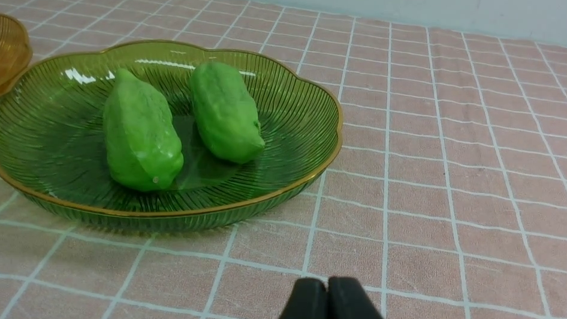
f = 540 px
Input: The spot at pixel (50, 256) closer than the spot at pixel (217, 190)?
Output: yes
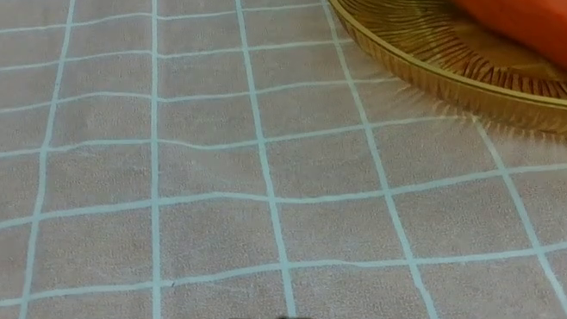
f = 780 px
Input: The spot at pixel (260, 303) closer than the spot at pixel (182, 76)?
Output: yes
